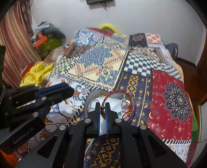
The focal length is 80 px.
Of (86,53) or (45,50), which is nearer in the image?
(86,53)

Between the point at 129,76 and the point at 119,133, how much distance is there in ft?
0.58

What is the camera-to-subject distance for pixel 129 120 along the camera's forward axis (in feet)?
0.41

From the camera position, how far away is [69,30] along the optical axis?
1.21 m

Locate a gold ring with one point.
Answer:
(105,160)

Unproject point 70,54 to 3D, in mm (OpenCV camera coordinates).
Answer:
(-195, -194, 451)

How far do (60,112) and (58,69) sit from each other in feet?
0.86

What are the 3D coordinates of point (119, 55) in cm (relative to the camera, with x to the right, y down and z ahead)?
(6.5, -10.3, 25.8)

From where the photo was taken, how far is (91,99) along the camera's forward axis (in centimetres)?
16.9

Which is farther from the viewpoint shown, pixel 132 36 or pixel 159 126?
pixel 132 36

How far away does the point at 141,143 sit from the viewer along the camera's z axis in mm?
48

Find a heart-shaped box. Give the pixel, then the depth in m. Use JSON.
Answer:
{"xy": [133, 111], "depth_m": 0.133}

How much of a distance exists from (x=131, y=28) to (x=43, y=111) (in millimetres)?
1383

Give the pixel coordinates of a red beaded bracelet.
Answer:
[117,93]

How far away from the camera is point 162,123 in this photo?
11.2cm

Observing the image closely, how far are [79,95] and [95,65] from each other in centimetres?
10.8

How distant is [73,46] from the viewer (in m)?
0.47

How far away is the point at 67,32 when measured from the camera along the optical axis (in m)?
1.24

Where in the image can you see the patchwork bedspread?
(172, 90)

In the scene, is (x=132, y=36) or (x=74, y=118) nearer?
(x=74, y=118)

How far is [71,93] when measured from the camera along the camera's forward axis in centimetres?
11.4
